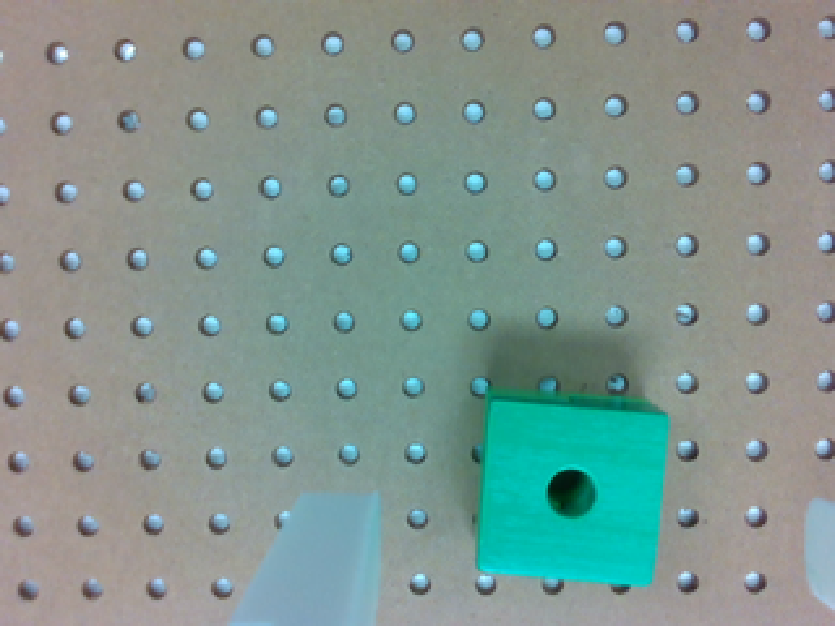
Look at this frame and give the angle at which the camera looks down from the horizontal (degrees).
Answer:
85
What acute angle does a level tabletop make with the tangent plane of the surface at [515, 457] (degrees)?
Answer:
1
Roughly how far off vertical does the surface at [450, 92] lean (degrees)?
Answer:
90
